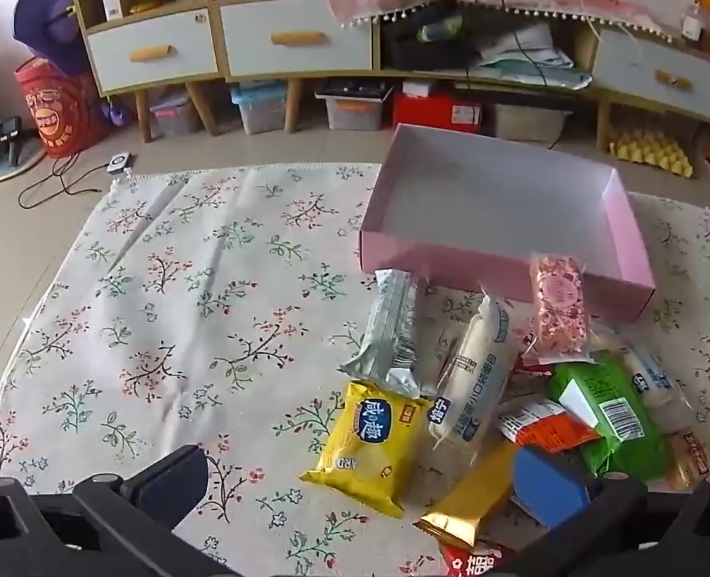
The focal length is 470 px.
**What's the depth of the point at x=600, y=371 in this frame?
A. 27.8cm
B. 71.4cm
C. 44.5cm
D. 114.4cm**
A. 27.8cm

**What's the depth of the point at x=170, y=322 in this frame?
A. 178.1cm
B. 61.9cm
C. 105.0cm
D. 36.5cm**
D. 36.5cm

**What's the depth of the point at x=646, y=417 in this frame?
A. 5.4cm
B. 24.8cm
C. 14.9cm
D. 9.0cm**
B. 24.8cm

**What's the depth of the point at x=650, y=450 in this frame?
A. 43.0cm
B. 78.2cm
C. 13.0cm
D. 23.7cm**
D. 23.7cm

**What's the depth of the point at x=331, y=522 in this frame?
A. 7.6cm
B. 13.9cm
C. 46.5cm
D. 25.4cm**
D. 25.4cm

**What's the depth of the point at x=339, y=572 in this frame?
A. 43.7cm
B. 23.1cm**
B. 23.1cm

